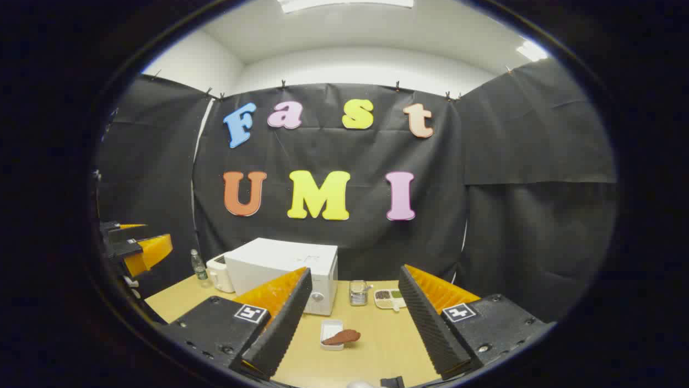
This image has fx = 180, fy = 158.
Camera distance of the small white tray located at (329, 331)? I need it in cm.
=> Around 41.9 centimetres.
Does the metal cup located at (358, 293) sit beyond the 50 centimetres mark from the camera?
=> Yes
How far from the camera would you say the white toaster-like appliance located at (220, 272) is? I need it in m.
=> Maybe 0.538 metres.
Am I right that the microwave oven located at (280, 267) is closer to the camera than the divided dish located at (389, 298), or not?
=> Yes
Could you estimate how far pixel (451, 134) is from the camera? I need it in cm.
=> It's about 98.0 centimetres away.
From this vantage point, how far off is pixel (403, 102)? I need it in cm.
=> It's 102.0 centimetres away.
